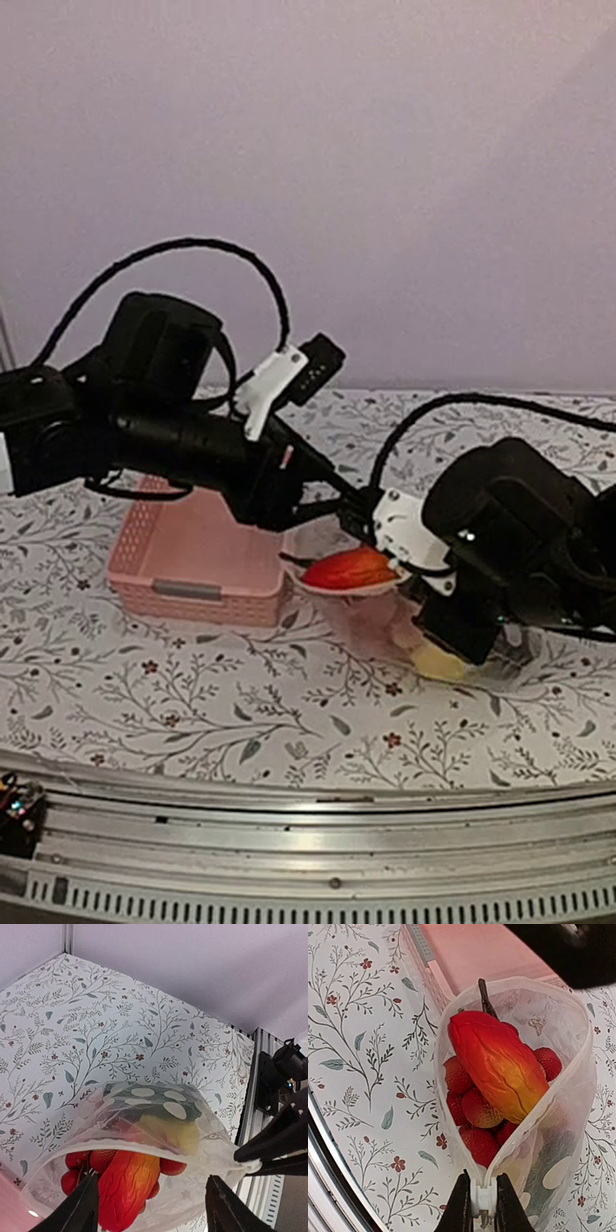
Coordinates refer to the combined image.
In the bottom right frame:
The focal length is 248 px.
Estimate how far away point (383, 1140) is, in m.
0.271
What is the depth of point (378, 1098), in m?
0.284
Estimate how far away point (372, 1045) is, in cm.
30.0
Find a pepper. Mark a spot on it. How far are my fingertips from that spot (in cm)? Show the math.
Where the fingertips would meet: at (483, 1182), depth ≈ 9.3 cm
Pepper: at (500, 1066), depth ≈ 16.3 cm
Ahead = object depth − fingertip depth = 16.3 − 9.3 = 7.0 cm
Right of the fingertips ≈ 1.2 cm
Down from the fingertips ≈ -4.6 cm
Straight-line distance = √(ahead² + right² + down²) = √(7.0² + 1.2² + (-4.6)²) = 8.5 cm
